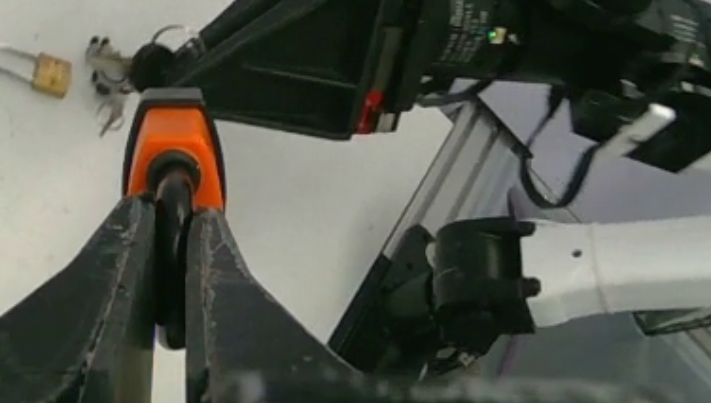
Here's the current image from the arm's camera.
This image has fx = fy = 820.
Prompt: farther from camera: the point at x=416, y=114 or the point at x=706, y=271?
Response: point at x=416, y=114

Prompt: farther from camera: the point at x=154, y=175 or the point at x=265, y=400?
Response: point at x=154, y=175

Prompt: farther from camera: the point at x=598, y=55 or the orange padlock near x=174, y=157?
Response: point at x=598, y=55

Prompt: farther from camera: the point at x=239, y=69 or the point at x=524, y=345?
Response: point at x=524, y=345

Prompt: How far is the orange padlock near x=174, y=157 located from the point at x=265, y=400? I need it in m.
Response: 0.128

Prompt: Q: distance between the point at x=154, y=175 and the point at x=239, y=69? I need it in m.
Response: 0.176

